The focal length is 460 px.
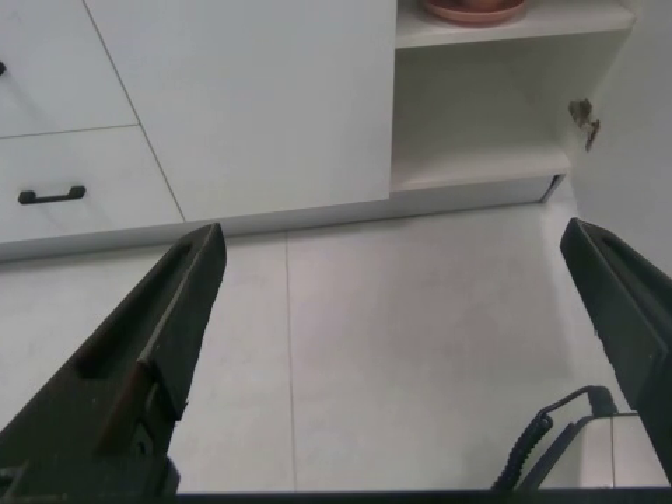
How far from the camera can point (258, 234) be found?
977 millimetres

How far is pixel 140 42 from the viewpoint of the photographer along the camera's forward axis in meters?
0.61

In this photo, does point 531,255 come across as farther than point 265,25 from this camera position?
Yes

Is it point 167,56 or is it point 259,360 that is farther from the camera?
point 259,360

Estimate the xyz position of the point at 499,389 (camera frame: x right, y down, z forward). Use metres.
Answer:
(0.271, 0.231, 0.745)

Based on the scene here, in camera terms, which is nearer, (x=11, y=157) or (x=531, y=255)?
(x=11, y=157)

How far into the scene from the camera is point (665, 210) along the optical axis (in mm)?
688

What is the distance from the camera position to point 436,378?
2.502 ft

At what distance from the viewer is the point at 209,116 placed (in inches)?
27.71

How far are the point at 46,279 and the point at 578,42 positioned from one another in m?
1.10

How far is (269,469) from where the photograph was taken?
0.69m

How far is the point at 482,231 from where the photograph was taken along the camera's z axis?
0.96m

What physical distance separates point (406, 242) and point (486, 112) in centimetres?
35.0

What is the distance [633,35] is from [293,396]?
0.78m

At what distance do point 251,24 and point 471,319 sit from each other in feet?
1.96

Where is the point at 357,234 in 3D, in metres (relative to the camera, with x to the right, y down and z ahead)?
(0.045, -0.036, 0.966)

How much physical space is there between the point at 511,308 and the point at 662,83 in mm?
435

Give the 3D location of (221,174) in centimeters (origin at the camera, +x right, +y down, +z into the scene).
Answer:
(-19.3, -13.1, 78.9)

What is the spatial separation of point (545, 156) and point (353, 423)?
63.9cm

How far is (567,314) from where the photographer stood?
2.725 feet

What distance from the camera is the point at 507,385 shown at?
2.455ft
